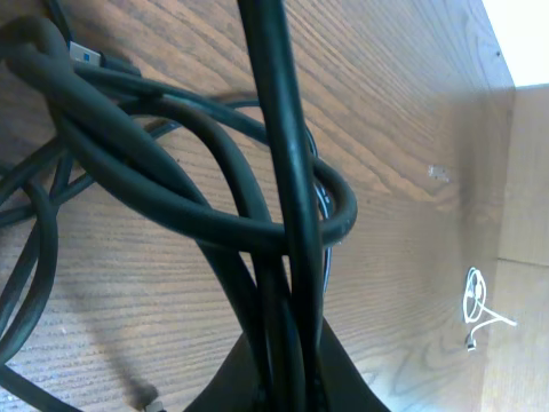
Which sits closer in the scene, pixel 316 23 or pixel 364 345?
pixel 316 23

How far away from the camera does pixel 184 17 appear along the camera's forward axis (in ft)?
0.580

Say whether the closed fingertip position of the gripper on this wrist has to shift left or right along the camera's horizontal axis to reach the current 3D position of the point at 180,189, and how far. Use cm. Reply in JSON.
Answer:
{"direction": "left", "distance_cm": 1.9}

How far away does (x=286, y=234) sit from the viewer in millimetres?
62

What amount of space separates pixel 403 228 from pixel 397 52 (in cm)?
18.0

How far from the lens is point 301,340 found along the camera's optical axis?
68 millimetres

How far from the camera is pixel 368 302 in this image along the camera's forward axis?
1.147 ft

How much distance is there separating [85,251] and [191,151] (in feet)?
0.218

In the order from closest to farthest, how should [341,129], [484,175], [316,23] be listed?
[316,23]
[341,129]
[484,175]

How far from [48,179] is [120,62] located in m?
0.056

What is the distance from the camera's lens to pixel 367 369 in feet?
1.178

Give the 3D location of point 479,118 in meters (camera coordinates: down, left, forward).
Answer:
(-0.151, -0.355, 0.624)

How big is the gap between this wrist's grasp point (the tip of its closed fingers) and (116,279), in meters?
0.098

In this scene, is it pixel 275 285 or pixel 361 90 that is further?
pixel 361 90

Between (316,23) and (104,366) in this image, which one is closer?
(104,366)

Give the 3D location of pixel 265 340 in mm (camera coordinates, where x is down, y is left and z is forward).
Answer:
(25, 2, 69)

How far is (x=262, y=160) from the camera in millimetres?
222

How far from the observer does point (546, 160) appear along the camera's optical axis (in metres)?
0.811

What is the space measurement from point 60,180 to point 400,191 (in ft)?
1.068

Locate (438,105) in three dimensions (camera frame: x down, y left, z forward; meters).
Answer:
(-0.126, -0.206, 0.457)

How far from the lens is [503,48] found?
2.366 feet

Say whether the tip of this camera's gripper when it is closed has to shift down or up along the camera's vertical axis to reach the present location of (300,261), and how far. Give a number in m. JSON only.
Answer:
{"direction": "up", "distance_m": 0.024}

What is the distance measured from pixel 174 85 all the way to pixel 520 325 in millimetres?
949

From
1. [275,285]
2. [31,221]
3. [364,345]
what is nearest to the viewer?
[275,285]

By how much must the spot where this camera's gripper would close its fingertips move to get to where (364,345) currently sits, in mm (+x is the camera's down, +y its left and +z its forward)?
(99, -83, 255)

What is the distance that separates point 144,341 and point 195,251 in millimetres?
48

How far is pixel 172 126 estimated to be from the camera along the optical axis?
17.3 centimetres
